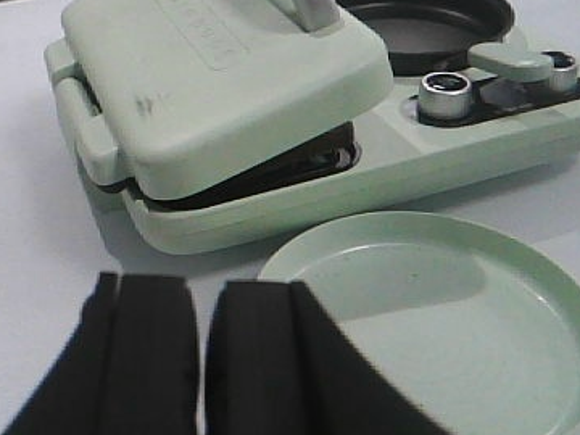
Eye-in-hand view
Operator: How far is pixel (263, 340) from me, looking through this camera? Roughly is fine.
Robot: 0.10 metres
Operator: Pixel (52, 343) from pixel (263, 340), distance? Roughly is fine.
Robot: 0.37 metres
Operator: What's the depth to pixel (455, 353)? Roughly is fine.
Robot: 0.44 metres
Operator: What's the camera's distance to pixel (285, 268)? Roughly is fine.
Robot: 0.47 metres
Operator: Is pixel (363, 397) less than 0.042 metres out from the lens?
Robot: no
